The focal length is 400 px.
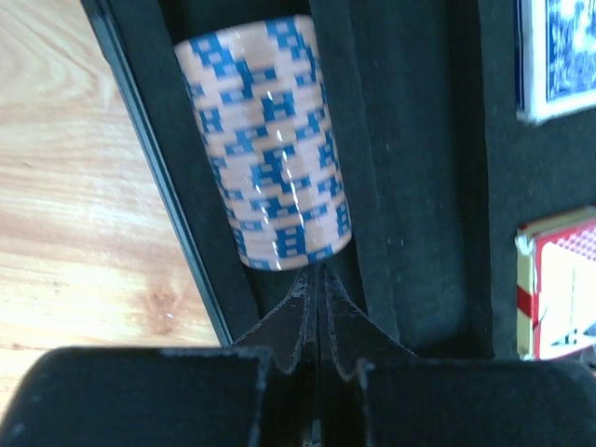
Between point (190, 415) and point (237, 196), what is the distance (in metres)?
0.090

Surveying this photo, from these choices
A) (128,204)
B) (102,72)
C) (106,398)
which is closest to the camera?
(106,398)

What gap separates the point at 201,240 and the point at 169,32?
62 mm

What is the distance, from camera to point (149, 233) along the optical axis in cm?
18.4

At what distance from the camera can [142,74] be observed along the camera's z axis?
11.3 cm

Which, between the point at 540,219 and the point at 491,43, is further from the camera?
the point at 540,219

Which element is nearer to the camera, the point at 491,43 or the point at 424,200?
the point at 491,43

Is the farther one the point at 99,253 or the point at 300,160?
the point at 99,253

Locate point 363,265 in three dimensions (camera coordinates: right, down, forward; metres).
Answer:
(0.024, 0.015, 0.144)

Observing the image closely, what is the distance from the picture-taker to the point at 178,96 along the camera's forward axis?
11.6 centimetres

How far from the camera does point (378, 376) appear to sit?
34 mm

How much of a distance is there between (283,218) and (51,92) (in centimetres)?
10.9

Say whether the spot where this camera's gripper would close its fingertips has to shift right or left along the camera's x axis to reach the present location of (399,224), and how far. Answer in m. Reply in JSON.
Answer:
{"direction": "right", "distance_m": 0.034}

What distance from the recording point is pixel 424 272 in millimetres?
174

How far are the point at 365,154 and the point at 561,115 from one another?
71 millimetres

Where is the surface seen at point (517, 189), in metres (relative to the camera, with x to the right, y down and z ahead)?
(0.080, -0.012, 0.141)

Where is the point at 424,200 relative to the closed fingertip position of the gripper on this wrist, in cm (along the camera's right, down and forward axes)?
(4.3, -2.8, 1.1)

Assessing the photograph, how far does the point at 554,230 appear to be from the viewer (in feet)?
0.468

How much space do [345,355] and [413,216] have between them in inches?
4.02

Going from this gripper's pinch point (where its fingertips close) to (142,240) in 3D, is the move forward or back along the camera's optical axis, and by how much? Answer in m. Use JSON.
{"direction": "forward", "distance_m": 0.036}

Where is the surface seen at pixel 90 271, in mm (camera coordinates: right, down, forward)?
(-93, 22, 186)

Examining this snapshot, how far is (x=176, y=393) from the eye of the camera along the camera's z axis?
0.032 meters

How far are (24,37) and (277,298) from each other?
13.2 cm

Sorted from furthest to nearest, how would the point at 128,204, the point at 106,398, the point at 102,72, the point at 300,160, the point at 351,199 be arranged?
1. the point at 128,204
2. the point at 102,72
3. the point at 351,199
4. the point at 300,160
5. the point at 106,398

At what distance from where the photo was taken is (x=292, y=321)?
92mm

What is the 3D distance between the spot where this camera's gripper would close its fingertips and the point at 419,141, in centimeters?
6.3

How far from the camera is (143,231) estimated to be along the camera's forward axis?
0.183 m
